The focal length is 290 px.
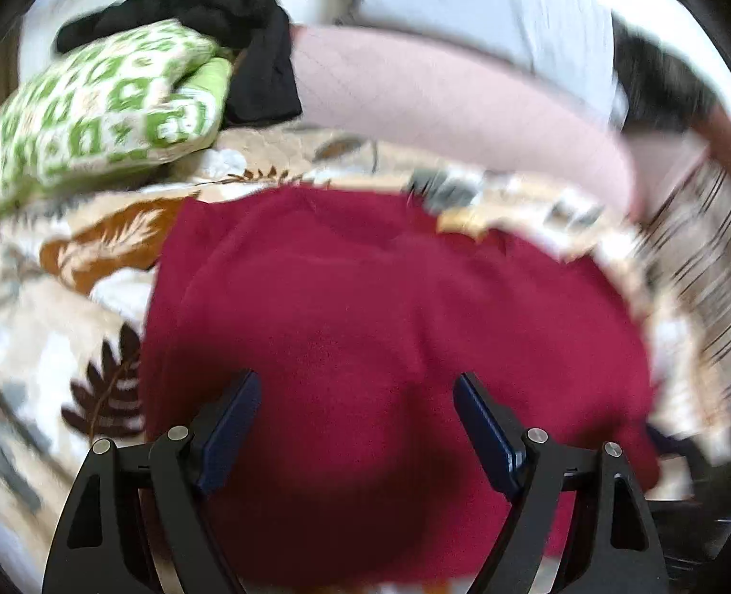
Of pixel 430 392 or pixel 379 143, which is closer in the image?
pixel 430 392

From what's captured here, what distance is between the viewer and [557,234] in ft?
0.939

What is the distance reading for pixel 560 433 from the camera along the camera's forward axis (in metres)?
0.131

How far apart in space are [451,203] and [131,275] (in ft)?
0.937

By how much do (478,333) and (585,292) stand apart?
6.22 inches

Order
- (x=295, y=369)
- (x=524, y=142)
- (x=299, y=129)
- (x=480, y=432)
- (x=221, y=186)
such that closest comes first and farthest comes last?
(x=480, y=432)
(x=295, y=369)
(x=221, y=186)
(x=299, y=129)
(x=524, y=142)

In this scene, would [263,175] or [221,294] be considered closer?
[221,294]

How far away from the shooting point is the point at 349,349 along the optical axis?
5.40 inches

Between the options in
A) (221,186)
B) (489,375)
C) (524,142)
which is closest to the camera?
(489,375)

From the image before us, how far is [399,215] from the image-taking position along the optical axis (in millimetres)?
233

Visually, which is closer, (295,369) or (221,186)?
(295,369)

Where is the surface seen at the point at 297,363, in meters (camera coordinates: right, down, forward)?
(-0.031, 0.030, 0.127)

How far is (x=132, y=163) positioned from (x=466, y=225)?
0.323 m

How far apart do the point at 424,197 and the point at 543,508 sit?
271mm

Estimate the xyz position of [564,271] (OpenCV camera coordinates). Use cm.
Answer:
(19.8, -2.6, 24.3)

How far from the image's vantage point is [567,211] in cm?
34.9

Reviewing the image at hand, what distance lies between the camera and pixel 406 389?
132 millimetres

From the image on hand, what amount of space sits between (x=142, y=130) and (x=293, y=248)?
0.612ft

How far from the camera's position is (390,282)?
0.576 ft

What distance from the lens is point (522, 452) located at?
65 millimetres

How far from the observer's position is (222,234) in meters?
0.161

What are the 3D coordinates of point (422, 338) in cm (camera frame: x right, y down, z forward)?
(3.1, 2.2, 15.5)

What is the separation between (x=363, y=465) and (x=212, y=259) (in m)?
0.128
